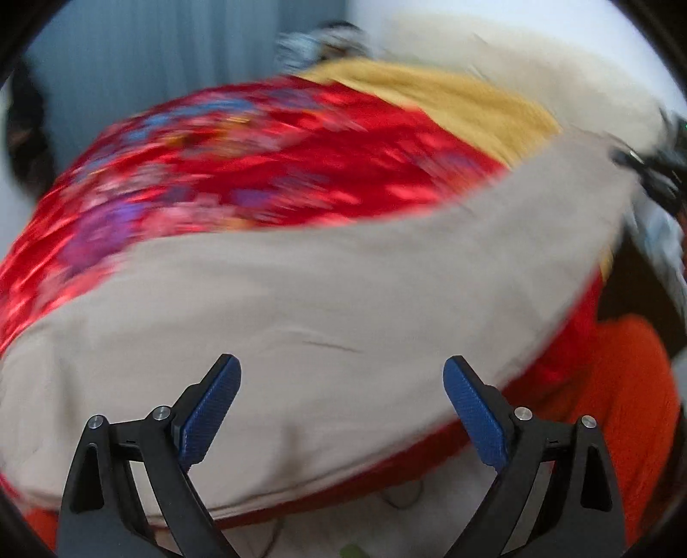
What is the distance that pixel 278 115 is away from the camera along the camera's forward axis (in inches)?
20.82

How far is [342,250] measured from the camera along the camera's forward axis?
0.23 m

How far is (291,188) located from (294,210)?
1.95 inches

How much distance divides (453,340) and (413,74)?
107.4cm

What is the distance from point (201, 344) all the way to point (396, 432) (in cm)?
14.2

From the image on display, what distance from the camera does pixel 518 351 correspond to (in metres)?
0.18

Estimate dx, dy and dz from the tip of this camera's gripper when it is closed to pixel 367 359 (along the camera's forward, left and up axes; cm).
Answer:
(4.5, -1.8, -1.5)

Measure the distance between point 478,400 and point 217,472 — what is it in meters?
0.15

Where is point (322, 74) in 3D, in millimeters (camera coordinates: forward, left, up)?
(1137, 104, 1192)

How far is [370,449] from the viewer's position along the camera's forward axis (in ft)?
0.45

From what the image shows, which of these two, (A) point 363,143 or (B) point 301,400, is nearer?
(B) point 301,400

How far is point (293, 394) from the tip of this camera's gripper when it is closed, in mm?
48

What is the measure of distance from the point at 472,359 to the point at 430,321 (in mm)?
45

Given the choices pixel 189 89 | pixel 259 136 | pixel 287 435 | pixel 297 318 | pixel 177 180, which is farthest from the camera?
pixel 189 89

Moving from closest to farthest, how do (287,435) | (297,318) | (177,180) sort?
(287,435), (297,318), (177,180)

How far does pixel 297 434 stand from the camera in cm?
13.7

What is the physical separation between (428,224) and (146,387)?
0.29m

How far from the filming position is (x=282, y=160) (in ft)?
1.21

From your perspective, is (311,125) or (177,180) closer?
(177,180)

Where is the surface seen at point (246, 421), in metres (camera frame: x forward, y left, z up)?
(0.136, 0.057, -0.081)

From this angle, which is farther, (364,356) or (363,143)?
(363,143)

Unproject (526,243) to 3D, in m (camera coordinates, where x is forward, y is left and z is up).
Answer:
(0.276, -0.236, 0.054)

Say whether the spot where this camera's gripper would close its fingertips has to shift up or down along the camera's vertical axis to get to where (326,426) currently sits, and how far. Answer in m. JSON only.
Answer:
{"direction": "down", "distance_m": 0.050}

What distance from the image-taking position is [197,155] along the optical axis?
1.246ft

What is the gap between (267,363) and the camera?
0.532ft

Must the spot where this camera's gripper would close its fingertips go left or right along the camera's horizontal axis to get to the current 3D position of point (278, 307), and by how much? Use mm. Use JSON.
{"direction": "left", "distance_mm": 45}

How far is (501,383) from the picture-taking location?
0.540 feet
